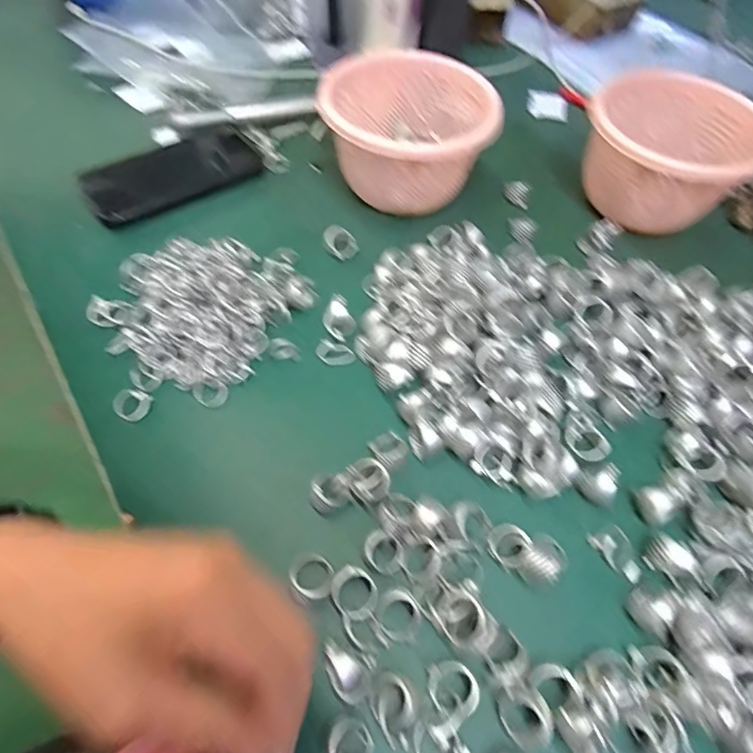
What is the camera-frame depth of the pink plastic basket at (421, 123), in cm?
42.9
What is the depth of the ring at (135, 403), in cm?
32.7
